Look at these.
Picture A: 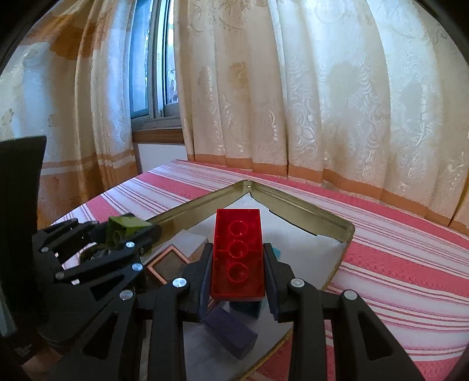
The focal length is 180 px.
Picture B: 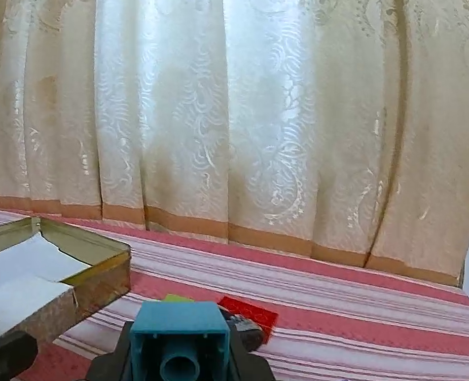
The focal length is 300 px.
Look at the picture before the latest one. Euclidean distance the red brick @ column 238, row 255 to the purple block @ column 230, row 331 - 6cm
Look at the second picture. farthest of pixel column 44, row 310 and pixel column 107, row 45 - pixel column 107, row 45
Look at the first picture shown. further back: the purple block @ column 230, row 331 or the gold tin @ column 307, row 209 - the gold tin
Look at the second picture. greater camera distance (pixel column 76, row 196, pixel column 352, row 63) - pixel column 76, row 196
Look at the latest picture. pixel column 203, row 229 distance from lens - 53cm
